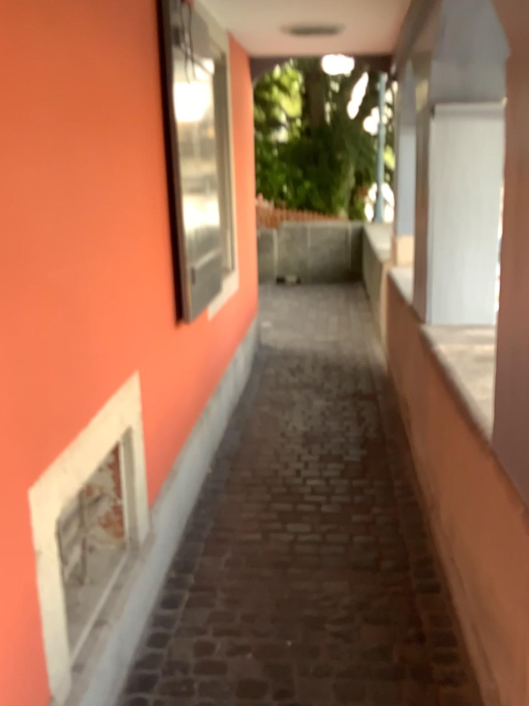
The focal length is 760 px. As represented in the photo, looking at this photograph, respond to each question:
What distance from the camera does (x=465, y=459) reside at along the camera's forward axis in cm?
219

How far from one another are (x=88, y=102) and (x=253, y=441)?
230cm

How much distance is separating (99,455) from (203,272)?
1.47m

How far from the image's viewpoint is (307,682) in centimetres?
213

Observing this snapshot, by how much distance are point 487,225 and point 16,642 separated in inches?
95.5

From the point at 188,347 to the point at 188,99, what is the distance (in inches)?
41.1

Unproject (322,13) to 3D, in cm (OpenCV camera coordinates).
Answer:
(30, -179, 403)

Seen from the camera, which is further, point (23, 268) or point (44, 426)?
point (44, 426)

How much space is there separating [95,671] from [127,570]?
1.46 feet

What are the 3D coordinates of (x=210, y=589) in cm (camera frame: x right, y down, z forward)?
(-19, 82, 263)

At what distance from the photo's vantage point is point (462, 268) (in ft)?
10.8

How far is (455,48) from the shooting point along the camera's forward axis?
312cm

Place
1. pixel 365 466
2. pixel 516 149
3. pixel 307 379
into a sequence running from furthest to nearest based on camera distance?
pixel 307 379 → pixel 365 466 → pixel 516 149

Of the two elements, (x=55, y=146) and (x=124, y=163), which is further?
(x=124, y=163)

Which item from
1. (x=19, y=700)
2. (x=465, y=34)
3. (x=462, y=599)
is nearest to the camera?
(x=19, y=700)

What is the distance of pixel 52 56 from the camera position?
1736 millimetres

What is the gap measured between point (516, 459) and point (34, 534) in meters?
1.05

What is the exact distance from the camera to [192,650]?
230 cm

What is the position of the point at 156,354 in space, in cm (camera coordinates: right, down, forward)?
(-39, 1, 275)

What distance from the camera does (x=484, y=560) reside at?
1.95 meters

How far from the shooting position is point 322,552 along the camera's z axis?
9.32ft

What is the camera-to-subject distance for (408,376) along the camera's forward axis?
3.69 m

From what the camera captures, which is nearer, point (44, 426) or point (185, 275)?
point (44, 426)
